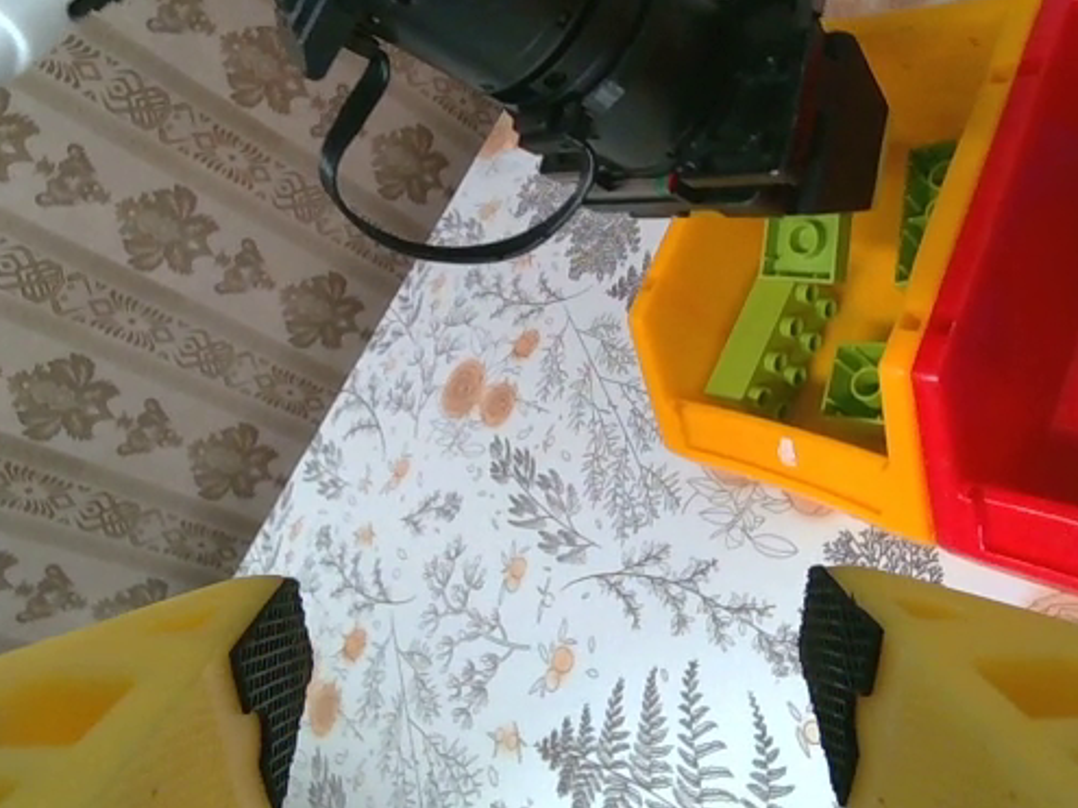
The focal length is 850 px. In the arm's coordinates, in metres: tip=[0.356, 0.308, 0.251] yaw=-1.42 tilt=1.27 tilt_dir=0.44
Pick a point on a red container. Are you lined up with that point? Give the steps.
Red container: at (1029, 506)
Going straight down, the gripper lands: right of the picture
Gap right in the picture ≈ 0.013 m, after correcting for the viewing angle (in raw pixels, the point is left of the landing spot)
Gap up in the picture ≈ 0.074 m
Picture right, in the arm's axes = (cos(yaw), sin(yaw)) = (cos(-1.42), sin(-1.42)) = (0.150, -0.989)
Picture up, in the arm's axes = (-sin(yaw), cos(yaw)) = (0.989, 0.150)
Move = gap right · picture right + gap up · picture up = 0.013 · (0.150, -0.989) + 0.074 · (0.989, 0.150) = (0.075, -0.002) m
Goal = tip + move = (0.356, 0.308) + (0.075, -0.002) = (0.431, 0.306) m
Length of the move = √(0.075² + (-0.002)²) = 0.075 m
Lined up (within 0.02 m)? 0.075 ≥ 0.02, so no
